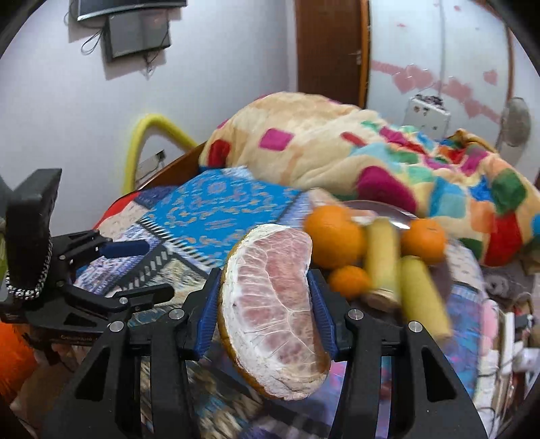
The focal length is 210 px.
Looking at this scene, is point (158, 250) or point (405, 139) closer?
point (158, 250)

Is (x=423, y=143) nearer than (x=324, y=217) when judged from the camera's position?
No

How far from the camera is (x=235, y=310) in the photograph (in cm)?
8.9

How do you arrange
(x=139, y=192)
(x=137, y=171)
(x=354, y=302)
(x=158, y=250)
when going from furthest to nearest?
1. (x=137, y=171)
2. (x=139, y=192)
3. (x=158, y=250)
4. (x=354, y=302)

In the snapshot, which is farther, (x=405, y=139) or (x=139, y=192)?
(x=405, y=139)

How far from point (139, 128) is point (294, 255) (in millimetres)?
1226

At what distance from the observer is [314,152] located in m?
0.502

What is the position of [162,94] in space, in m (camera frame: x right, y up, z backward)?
(-0.627, 0.799, -0.995)

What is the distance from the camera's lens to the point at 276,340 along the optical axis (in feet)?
0.274

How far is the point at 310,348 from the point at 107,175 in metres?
1.248

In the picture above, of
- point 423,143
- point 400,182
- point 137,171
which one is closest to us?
point 400,182

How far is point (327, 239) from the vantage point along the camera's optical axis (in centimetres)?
17.9

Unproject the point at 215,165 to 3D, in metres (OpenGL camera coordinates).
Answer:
(-0.166, 0.201, -0.679)

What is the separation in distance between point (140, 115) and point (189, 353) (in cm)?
130.1

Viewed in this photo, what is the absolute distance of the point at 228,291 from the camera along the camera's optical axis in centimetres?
9.5

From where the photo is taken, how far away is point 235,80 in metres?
1.481

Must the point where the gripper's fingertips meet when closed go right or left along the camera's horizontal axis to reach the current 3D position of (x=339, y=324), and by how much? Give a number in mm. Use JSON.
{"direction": "right", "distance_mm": 29}

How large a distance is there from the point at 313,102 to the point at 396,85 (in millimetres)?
1289

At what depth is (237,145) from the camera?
2.108 feet

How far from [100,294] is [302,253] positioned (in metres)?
0.247

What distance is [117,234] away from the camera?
0.407m

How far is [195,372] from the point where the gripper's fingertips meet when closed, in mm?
109

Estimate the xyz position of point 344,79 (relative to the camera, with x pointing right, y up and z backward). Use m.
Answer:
(0.947, 1.699, -1.893)

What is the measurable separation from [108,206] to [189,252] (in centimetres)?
108.3

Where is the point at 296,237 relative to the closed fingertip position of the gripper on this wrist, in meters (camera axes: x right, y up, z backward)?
(0.020, 0.028, -0.003)

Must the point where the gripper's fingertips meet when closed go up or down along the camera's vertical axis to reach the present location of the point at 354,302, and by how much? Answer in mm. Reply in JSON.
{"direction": "down", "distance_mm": 37}

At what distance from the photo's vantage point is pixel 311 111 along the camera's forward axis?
680mm
